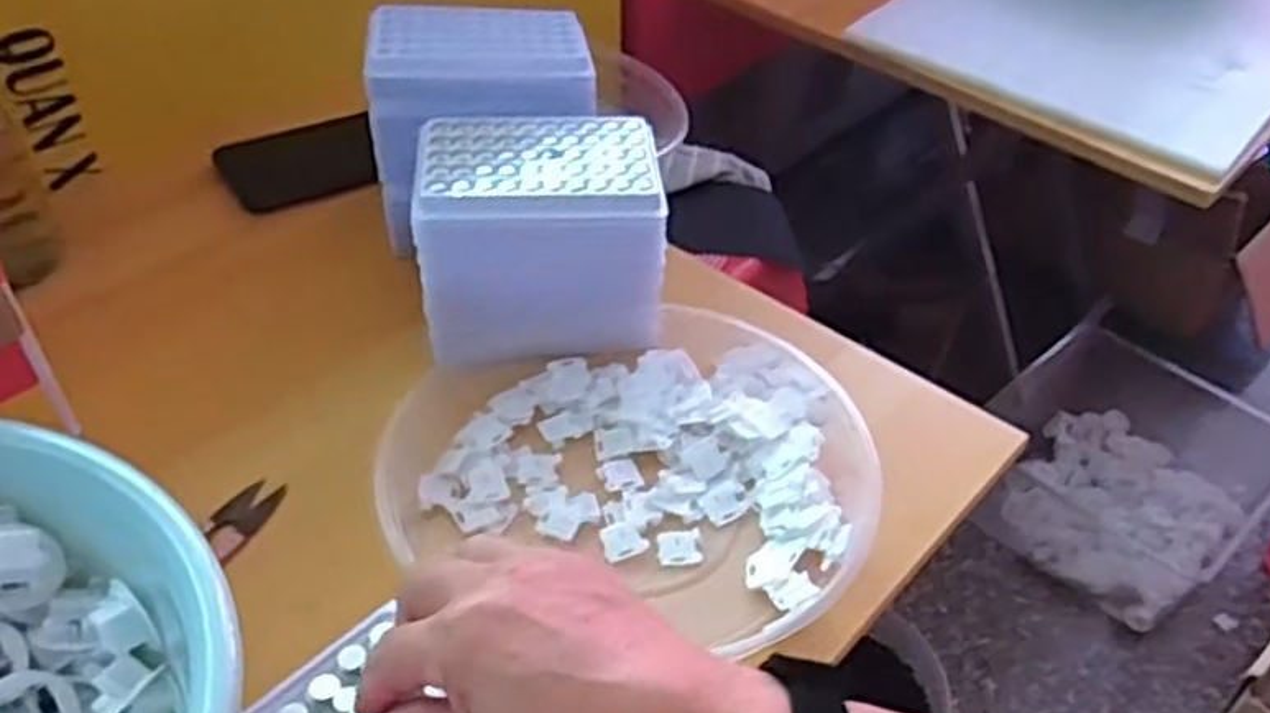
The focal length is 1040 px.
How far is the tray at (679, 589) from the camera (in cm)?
56.2
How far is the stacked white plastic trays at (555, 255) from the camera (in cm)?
61.8
